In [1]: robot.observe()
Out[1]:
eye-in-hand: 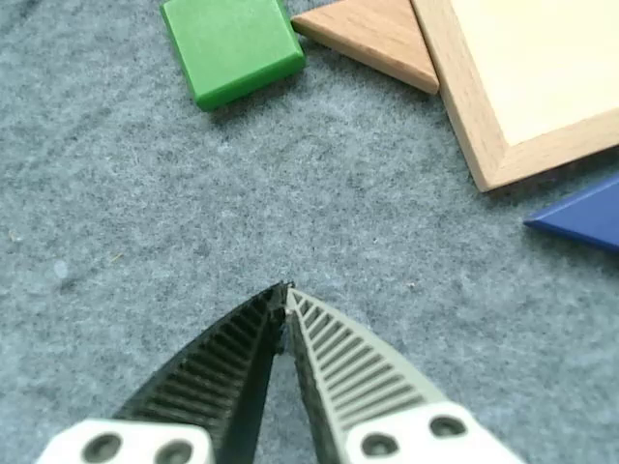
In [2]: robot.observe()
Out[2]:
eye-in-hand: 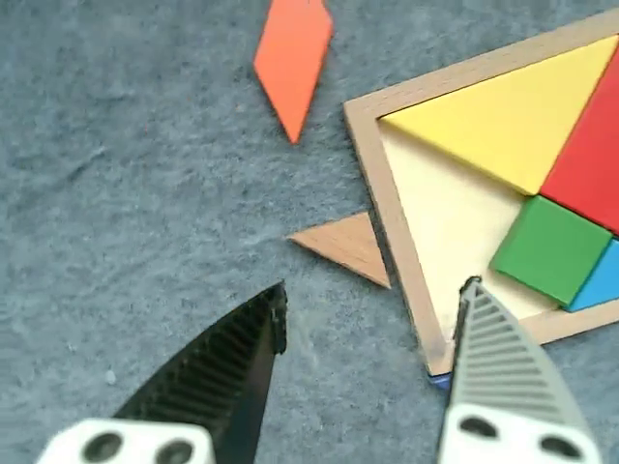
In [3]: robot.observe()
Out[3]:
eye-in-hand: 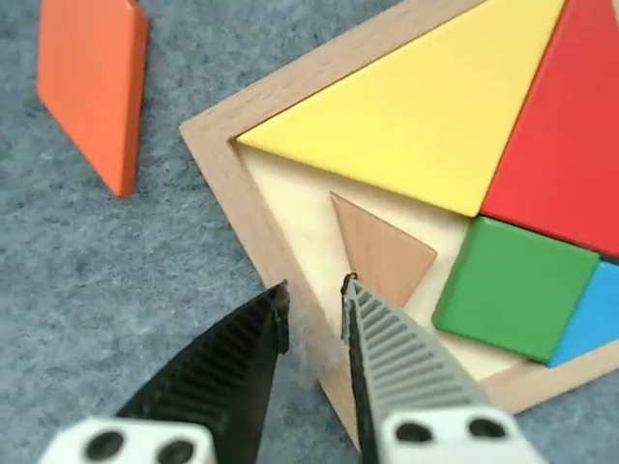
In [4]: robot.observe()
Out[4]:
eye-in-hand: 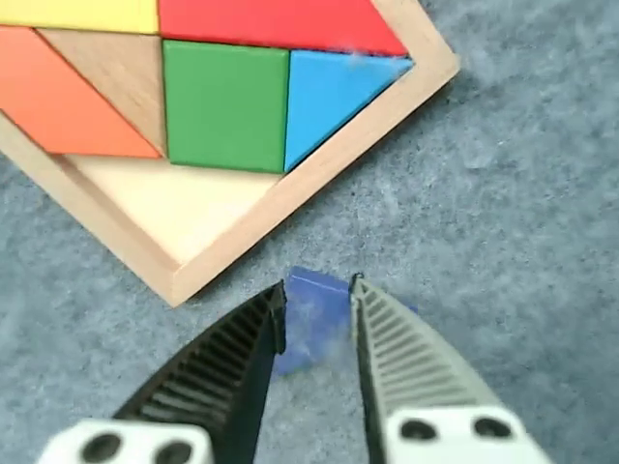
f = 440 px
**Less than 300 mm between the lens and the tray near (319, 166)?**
Yes

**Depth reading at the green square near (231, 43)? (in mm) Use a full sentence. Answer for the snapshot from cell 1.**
Along the camera's viewing axis, the green square near (231, 43) is 130 mm out.

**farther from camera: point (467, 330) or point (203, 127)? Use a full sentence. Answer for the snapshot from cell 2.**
Of point (467, 330) and point (203, 127), the camera is farther from point (203, 127).

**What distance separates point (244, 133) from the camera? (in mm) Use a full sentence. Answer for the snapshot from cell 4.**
The depth of point (244, 133) is 132 mm.

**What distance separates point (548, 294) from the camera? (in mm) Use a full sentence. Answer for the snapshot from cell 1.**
The picture puts point (548, 294) at a depth of 126 mm.

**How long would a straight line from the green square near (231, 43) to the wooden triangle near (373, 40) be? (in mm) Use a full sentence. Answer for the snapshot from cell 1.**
Going straight from the green square near (231, 43) to the wooden triangle near (373, 40) covers 42 mm.

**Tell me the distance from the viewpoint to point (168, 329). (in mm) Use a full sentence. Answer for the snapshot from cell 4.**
The camera's distance to point (168, 329) comes out to 168 mm.

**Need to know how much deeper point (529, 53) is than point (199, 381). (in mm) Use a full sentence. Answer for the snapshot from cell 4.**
The difference in camera distance, point (529, 53) minus point (199, 381), is 40 mm.

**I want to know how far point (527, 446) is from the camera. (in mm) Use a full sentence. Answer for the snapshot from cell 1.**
Point (527, 446) has a depth from the camera of 124 mm.

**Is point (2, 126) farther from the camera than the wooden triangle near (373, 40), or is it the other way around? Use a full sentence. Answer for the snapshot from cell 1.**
For point (2, 126) versus the wooden triangle near (373, 40), the deeper object is point (2, 126).

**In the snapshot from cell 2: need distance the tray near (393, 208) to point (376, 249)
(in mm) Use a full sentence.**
Measured point to point, the tray near (393, 208) and point (376, 249) are 18 mm apart.

